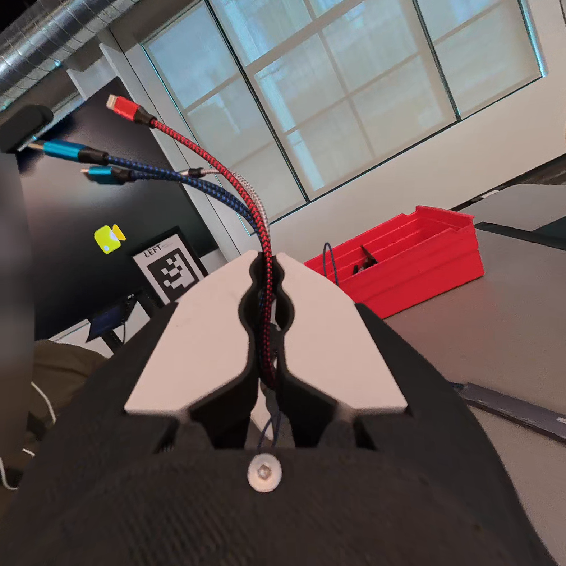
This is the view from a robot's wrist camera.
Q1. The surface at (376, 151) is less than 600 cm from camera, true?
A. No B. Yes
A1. B. Yes

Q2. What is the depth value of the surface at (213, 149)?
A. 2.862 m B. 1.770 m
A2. A. 2.862 m

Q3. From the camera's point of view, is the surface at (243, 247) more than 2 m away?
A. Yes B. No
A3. A. Yes

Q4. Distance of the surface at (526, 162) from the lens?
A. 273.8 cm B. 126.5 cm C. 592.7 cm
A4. A. 273.8 cm

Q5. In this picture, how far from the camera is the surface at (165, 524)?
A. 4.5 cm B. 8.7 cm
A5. A. 4.5 cm

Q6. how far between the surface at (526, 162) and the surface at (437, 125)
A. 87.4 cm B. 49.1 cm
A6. A. 87.4 cm

